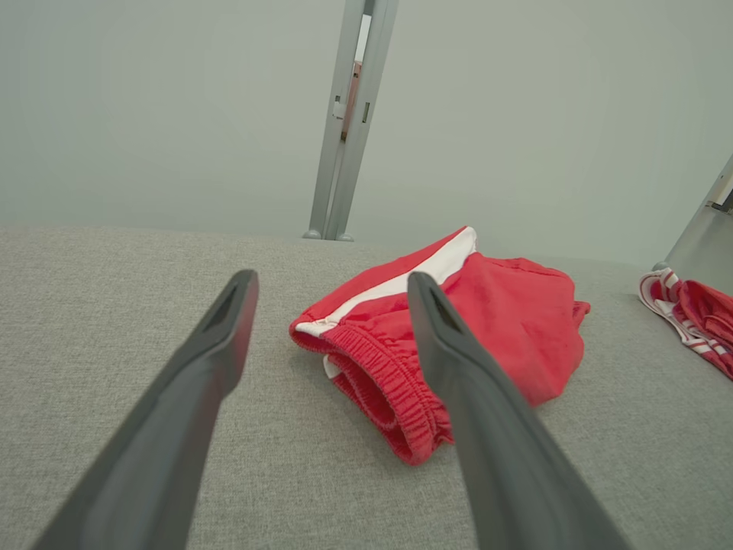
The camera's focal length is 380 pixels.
| the garment at [504, 321] z distance from camera | 0.297 m |
| deeper object, the spot at [266, 358] vs the spot at [524, 196] | the spot at [524, 196] |
| real distance the spot at [126, 124] to the spot at [563, 217] | 0.938 m |
